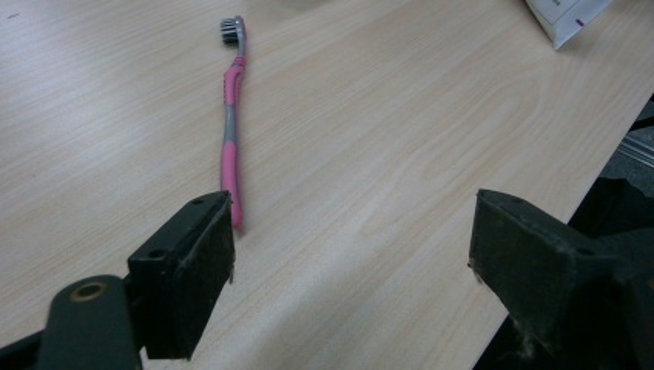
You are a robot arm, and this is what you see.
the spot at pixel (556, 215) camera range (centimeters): 17
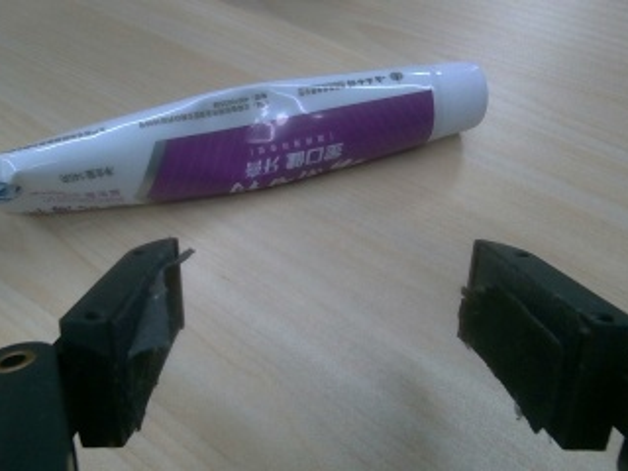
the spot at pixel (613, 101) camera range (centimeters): 20
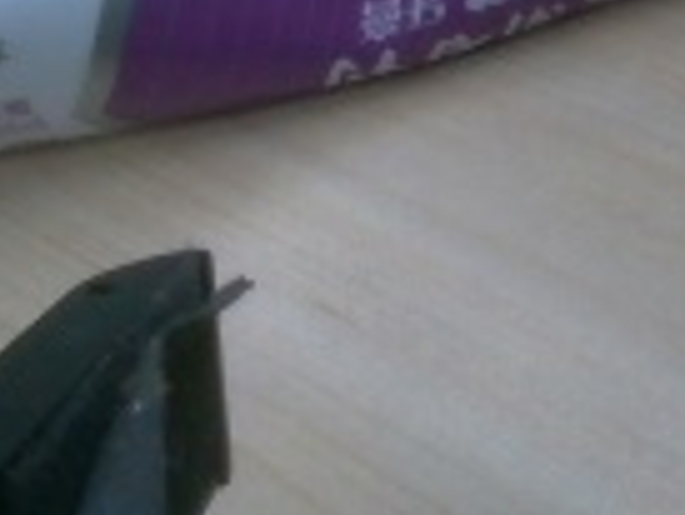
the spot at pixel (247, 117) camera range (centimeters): 17
